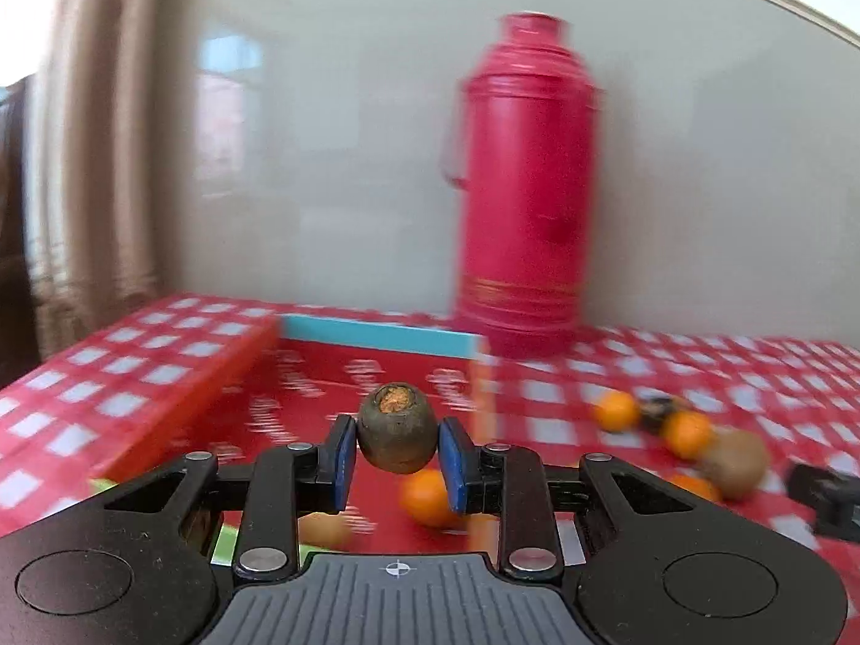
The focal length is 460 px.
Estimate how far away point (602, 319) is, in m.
0.587
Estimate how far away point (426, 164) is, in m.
0.572
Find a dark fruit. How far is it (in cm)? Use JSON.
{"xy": [396, 420], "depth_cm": 12.5}
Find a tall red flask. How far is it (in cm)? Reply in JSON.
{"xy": [529, 112], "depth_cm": 38.9}
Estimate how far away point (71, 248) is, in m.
0.522
